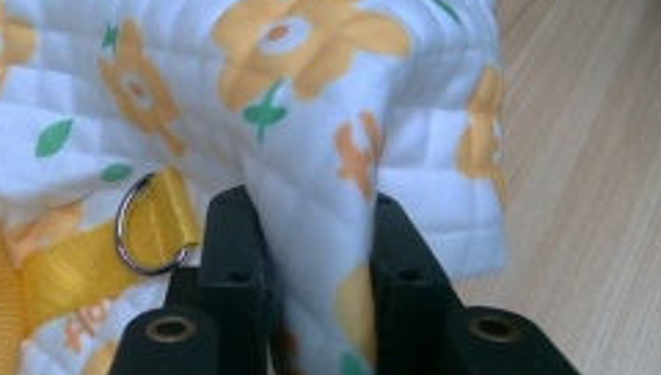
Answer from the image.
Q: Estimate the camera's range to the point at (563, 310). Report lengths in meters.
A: approximately 0.201 metres
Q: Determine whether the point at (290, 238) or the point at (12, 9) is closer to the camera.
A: the point at (290, 238)
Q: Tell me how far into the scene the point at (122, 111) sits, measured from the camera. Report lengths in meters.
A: approximately 0.139 metres
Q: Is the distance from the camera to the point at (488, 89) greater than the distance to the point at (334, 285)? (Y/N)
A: Y
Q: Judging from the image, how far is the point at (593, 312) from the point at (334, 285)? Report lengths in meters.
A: approximately 0.149 metres
